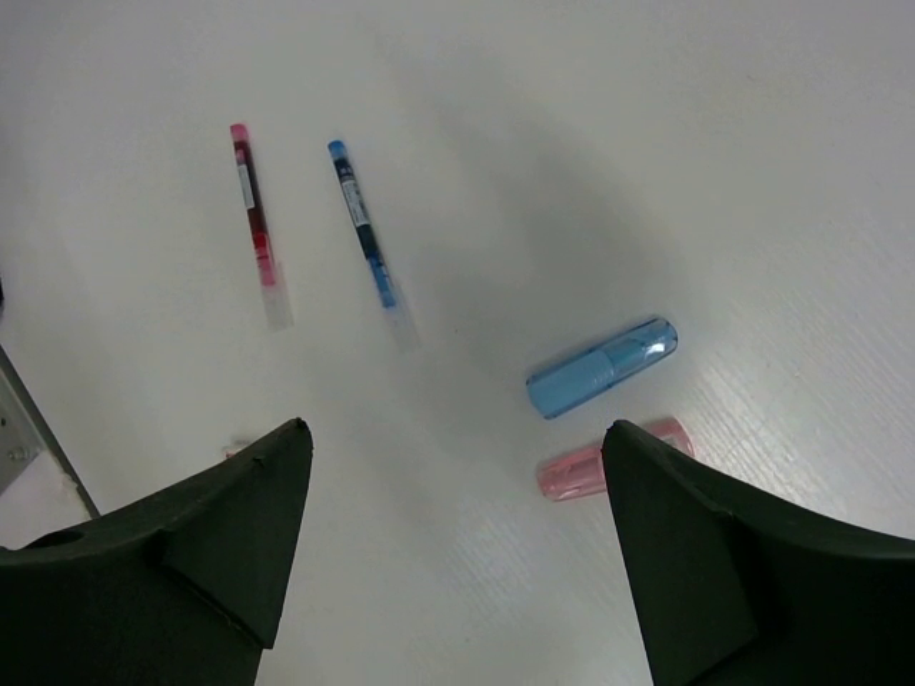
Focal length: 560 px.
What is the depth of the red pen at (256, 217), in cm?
37.5
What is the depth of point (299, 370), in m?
0.370
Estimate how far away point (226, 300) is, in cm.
38.6
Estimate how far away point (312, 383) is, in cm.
36.8
